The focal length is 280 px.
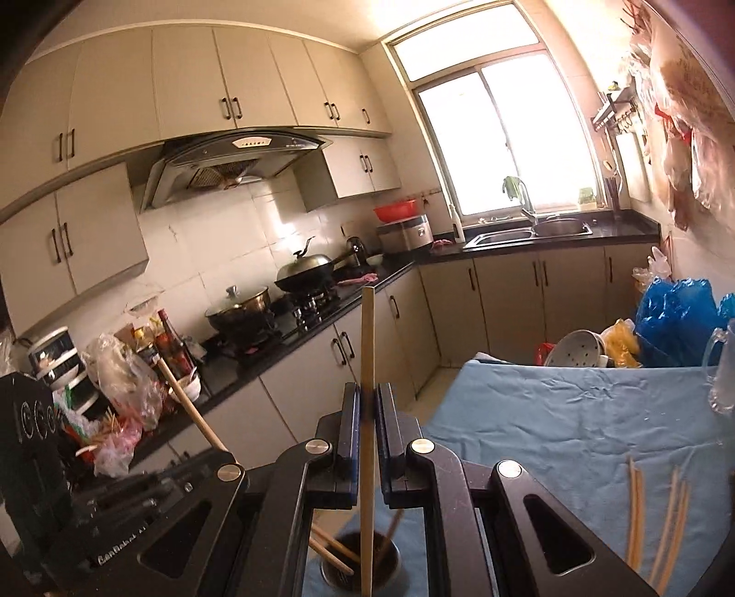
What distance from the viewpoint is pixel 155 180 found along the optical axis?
2.493 feet

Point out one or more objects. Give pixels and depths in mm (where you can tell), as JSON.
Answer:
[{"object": "glass mug", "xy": [724, 368]}, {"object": "white perforated pot", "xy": [579, 354], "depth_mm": 709}]

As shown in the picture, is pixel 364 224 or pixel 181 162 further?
pixel 364 224

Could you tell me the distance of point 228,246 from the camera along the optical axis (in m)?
1.338

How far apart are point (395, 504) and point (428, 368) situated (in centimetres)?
178.2

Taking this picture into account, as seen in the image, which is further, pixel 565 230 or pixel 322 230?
pixel 322 230

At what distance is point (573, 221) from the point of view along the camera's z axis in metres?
1.142

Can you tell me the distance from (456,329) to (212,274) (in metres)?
1.452

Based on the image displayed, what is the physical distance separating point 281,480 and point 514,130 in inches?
85.14

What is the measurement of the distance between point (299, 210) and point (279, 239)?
10.48 inches

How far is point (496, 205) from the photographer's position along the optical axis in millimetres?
1784

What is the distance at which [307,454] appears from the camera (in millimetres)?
76

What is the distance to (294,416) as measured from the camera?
39.11 inches

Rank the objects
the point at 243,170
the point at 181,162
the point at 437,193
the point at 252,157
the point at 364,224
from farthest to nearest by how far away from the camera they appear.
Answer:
the point at 364,224, the point at 437,193, the point at 243,170, the point at 252,157, the point at 181,162

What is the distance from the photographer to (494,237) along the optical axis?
153.8 centimetres

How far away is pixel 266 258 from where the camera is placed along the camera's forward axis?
1.520m

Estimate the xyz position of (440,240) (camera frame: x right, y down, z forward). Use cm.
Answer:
(56.5, -55.1, 193.4)

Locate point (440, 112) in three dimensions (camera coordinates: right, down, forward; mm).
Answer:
(591, -1545, 1659)
